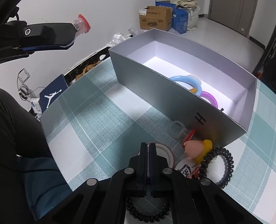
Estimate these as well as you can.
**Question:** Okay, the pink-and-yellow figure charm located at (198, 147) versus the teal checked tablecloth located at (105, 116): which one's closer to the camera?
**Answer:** The pink-and-yellow figure charm

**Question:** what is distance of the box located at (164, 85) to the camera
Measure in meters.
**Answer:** 0.111 m

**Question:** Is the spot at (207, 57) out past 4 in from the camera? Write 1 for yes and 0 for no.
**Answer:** 1

